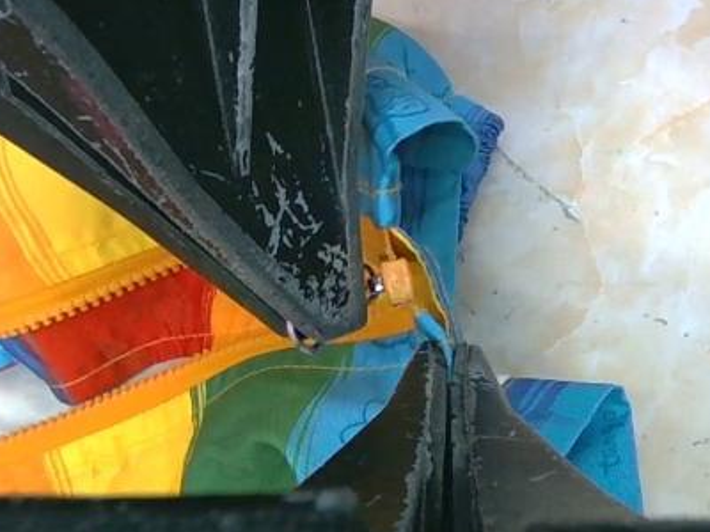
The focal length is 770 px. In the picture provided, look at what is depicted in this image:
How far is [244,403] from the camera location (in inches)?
7.48

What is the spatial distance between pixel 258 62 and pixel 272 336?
87 millimetres

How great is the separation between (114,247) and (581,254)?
127 mm

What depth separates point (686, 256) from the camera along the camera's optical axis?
189 mm

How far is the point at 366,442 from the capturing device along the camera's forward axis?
0.096 metres

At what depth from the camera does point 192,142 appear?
0.115 metres

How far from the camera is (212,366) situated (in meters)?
0.204

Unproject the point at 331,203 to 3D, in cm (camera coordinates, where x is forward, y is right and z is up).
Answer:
(13.5, -0.4, 1.1)

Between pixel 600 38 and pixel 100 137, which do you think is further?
pixel 600 38

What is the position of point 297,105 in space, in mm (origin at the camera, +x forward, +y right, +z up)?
(130, -9, 27)

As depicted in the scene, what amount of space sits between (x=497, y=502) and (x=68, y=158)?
78 millimetres

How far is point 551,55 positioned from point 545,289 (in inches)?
2.92

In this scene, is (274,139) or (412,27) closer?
(274,139)

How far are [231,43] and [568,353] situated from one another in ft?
0.408

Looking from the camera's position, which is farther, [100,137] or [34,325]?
[34,325]

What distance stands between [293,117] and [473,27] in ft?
0.452

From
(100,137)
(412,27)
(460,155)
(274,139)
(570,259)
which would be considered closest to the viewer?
(100,137)

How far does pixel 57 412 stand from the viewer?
25.4cm

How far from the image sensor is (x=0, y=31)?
9.3cm

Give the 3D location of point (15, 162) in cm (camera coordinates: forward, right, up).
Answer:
(21.4, -8.9, 2.7)

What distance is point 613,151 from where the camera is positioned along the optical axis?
20.8 cm

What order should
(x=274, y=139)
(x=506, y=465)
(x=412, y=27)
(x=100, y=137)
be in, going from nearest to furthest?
(x=506, y=465)
(x=100, y=137)
(x=274, y=139)
(x=412, y=27)

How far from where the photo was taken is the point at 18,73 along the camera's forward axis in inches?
3.94
